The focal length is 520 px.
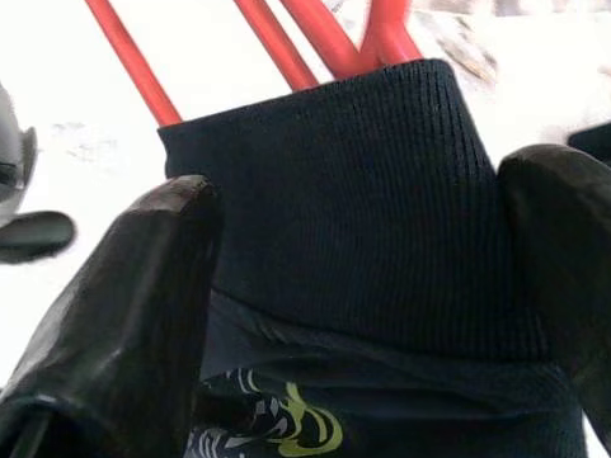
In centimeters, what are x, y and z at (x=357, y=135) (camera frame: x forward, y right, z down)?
(9.1, 0.9, -1.7)

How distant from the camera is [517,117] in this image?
0.990m

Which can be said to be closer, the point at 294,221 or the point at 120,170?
the point at 294,221

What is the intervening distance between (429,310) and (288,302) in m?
0.033

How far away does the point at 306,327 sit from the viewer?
113 millimetres

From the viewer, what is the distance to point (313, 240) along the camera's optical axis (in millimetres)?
105

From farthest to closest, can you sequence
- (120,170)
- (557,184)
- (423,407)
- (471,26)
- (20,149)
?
(471,26) > (120,170) > (20,149) > (423,407) > (557,184)

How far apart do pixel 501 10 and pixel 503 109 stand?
0.227 meters

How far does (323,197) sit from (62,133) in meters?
0.776

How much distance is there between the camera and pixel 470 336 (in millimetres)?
93

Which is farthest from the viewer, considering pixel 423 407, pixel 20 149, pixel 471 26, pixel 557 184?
pixel 471 26

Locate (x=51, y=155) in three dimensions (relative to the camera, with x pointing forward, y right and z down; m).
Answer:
(0.754, -0.382, -0.110)

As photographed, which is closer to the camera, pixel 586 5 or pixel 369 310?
pixel 369 310

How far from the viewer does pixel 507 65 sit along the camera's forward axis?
3.322 ft

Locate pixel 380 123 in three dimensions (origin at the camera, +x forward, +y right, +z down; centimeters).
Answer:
(8.8, 1.3, -1.8)

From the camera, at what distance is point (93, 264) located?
0.213 feet

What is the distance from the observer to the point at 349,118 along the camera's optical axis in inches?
3.53

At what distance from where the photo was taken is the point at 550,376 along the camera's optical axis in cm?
8.9

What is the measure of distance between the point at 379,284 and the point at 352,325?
0.037ft

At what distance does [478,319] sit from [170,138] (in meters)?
0.079

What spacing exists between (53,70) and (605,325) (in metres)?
0.877

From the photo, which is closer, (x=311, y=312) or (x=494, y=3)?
(x=311, y=312)

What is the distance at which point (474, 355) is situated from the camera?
9.3cm
